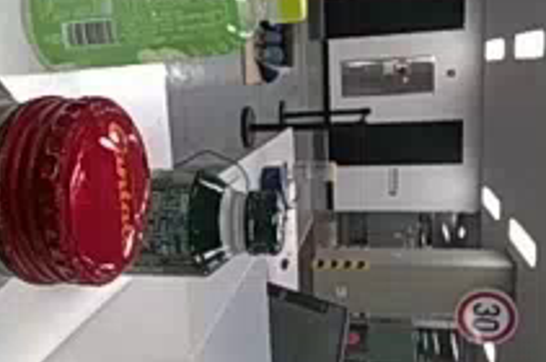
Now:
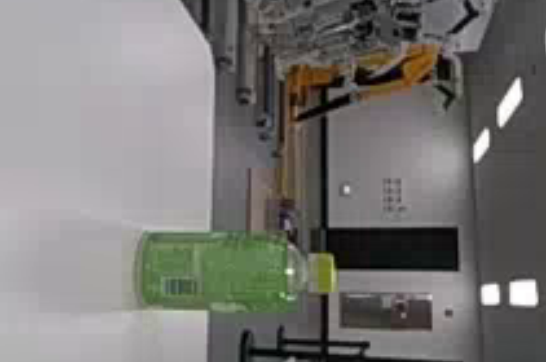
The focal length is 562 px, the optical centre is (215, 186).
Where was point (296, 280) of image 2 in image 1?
[250, 8]
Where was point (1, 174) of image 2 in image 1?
out of view
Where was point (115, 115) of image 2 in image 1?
out of view
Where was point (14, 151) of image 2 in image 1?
out of view
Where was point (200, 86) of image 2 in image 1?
out of view
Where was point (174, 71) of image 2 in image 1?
out of view
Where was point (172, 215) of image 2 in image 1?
out of view
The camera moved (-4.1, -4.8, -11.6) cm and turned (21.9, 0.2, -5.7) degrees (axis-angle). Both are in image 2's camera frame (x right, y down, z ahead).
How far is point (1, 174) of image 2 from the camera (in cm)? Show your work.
Same point in image 1: out of view, so can't triangulate
Depth by eye ≈ 28.6 cm
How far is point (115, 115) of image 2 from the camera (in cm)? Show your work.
Same point in image 1: out of view, so can't triangulate
Depth by eye ≈ 41.9 cm
